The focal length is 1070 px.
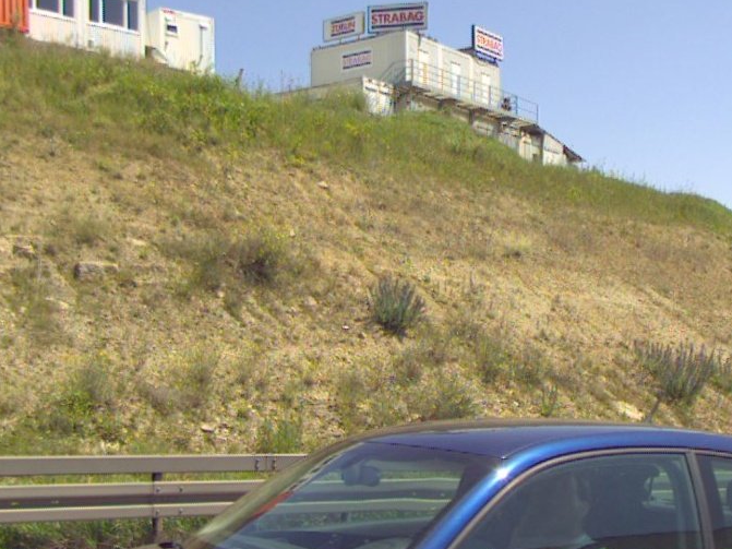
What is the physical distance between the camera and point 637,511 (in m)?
3.44

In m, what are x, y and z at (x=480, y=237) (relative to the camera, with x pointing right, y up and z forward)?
(2.46, 0.74, 23.45)

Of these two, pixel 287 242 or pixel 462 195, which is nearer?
pixel 287 242

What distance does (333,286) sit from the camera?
64.4ft

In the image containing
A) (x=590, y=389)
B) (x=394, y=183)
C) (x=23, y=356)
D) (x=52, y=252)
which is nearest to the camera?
(x=23, y=356)

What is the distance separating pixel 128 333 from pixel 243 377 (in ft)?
6.04

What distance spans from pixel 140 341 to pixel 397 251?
7.34 metres

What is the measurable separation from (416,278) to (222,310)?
16.1 feet

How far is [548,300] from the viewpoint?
22089mm

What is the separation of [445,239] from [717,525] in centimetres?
1917

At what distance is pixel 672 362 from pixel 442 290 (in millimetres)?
4540

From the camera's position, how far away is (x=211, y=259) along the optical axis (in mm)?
18497

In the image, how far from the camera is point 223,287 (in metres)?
17.9

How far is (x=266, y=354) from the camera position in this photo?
648 inches

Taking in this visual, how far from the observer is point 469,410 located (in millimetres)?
17027

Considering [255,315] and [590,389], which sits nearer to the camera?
[255,315]

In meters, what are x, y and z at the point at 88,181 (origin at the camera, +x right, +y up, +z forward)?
(-5.06, 1.58, 19.83)

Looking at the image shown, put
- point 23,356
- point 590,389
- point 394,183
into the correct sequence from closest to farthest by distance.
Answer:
point 23,356, point 590,389, point 394,183

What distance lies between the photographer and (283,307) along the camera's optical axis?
18.2 meters

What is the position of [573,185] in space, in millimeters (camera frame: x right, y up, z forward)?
(5407, 2196, 28578)

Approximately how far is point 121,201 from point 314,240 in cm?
372

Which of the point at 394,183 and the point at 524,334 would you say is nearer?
the point at 524,334

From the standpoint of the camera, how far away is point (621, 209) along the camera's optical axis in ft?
95.1
